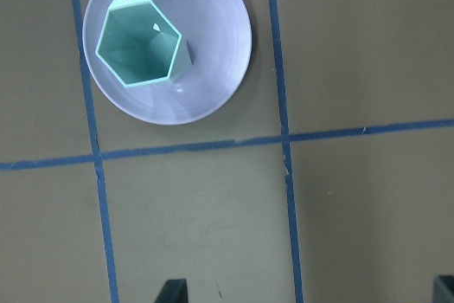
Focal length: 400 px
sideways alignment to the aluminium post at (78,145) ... not in this picture
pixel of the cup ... (139,47)
